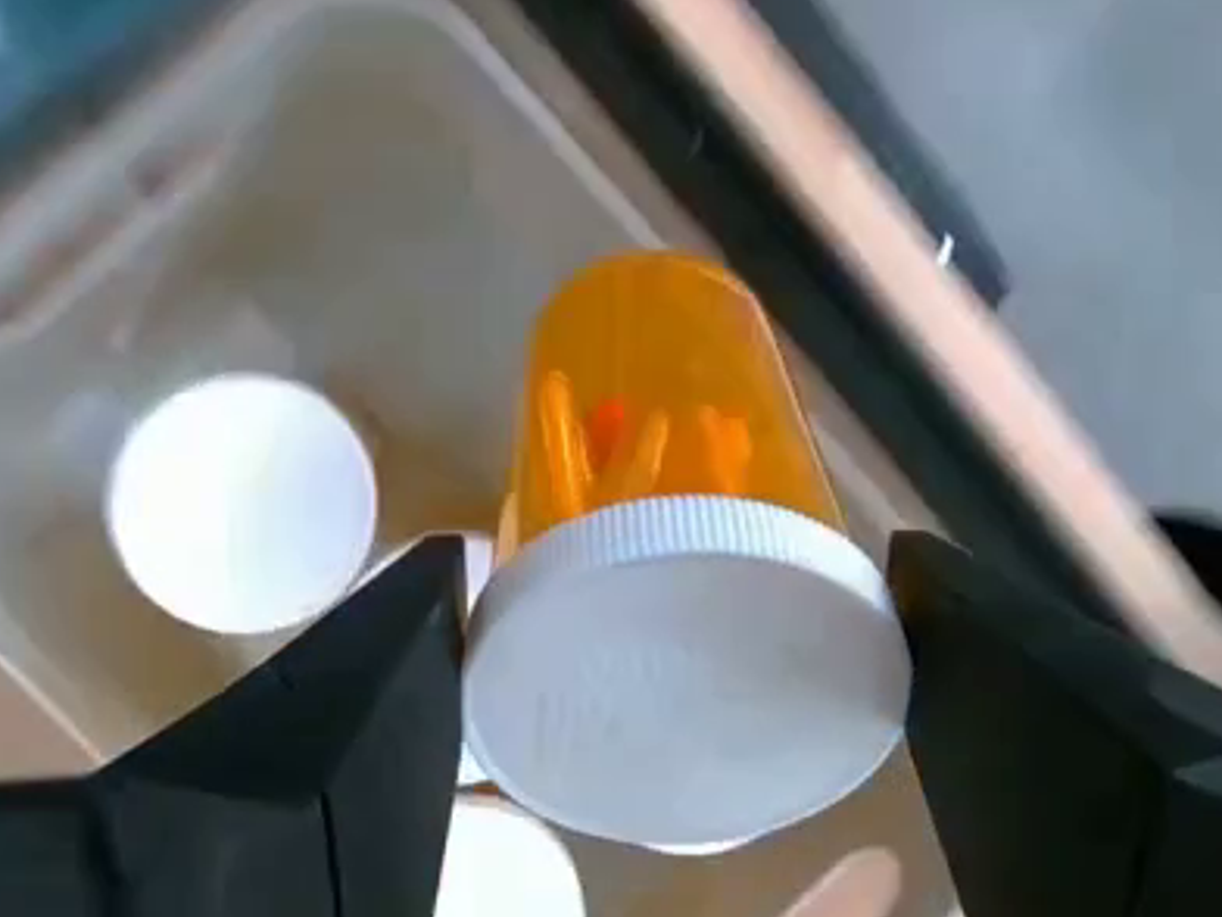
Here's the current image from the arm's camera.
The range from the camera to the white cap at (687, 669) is 10 centimetres.
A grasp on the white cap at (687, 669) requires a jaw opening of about 4 centimetres.
